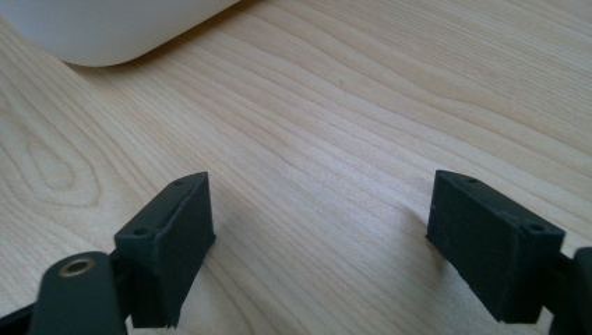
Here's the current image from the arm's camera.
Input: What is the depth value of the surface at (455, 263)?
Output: It's 8.0 centimeters away.
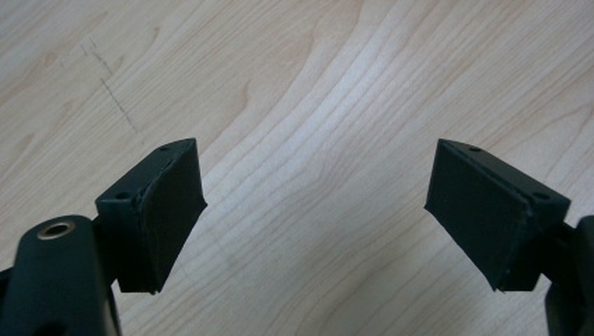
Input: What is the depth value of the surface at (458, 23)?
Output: It's 15.8 centimeters away.
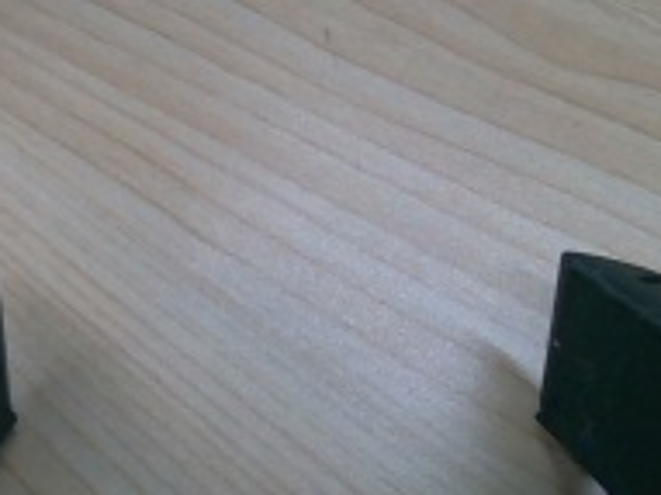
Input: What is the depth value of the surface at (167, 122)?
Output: It's 13.1 centimeters away.
